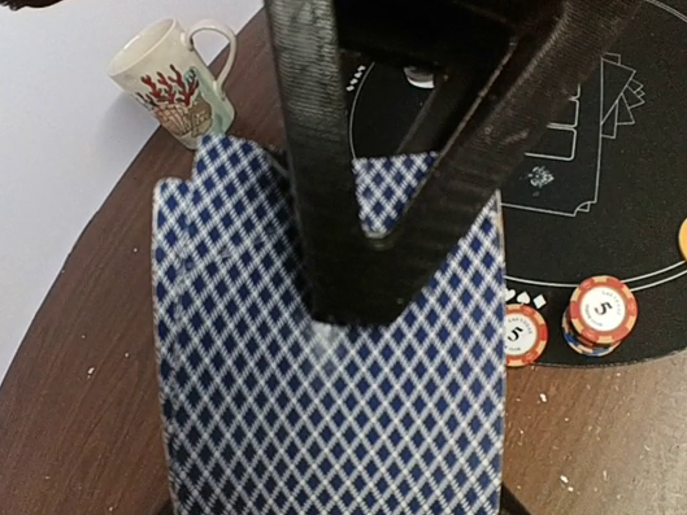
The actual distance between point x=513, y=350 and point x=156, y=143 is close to 501 millimeters.
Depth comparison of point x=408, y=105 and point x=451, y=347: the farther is point x=408, y=105.
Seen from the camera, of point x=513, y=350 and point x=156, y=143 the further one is point x=156, y=143.
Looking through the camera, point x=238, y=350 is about 69 millimeters away.
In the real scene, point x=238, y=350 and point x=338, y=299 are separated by 19 millimeters, point to point.
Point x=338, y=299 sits 71 millimeters from the camera.
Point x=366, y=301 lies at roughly 72 millimeters from the camera.
